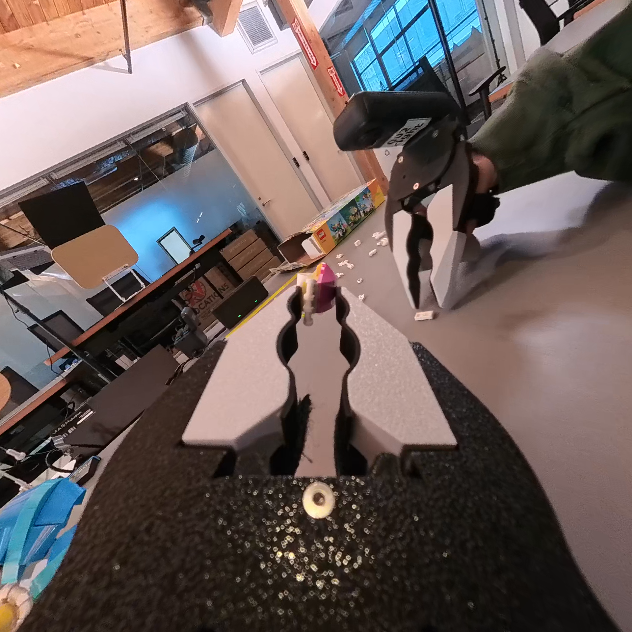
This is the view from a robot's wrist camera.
Of the surface at <452, 40> and the surface at <364, 97>, the shallower in depth is the surface at <364, 97>.
The distance from the camera to the surface at <429, 109> is 0.226 metres.
The surface at <454, 297> sits 0.250 metres from the camera.
The real-world distance between the surface at <452, 40> and the surface at <3, 321> is approximately 7.672 metres.
The camera's distance to the surface at <595, 172> comes out to 0.225 metres.
Of the pair the surface at <3, 321> and the surface at <345, 111>, the one farther out is the surface at <3, 321>.
